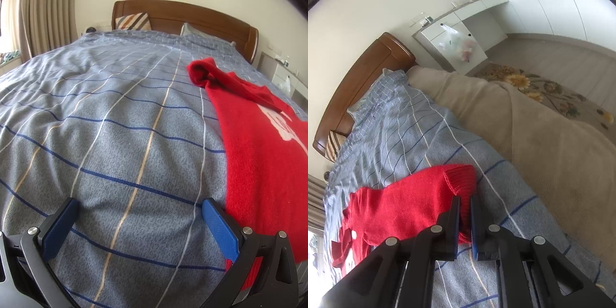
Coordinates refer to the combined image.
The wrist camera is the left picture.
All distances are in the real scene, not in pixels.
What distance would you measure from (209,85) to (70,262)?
29.2cm

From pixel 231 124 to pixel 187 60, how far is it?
0.370 m

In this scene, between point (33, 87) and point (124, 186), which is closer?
point (124, 186)

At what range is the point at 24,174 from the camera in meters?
0.086

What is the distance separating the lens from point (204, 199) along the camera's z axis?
0.324 ft

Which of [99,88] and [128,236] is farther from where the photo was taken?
[99,88]

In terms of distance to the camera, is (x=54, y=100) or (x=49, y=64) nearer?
(x=54, y=100)

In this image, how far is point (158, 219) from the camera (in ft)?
0.294

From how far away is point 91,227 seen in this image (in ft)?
0.269

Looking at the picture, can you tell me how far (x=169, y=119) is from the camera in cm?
14.6

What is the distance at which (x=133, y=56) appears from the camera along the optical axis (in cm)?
34.2

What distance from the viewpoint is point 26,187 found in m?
0.082

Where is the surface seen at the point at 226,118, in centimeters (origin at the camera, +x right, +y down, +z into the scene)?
(8.4, -4.0, 15.1)

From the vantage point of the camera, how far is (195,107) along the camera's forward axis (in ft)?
0.558

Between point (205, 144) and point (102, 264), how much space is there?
0.127 meters

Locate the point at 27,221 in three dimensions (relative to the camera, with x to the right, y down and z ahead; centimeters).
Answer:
(-9.4, 5.1, 7.0)

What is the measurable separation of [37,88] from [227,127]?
12.30 inches
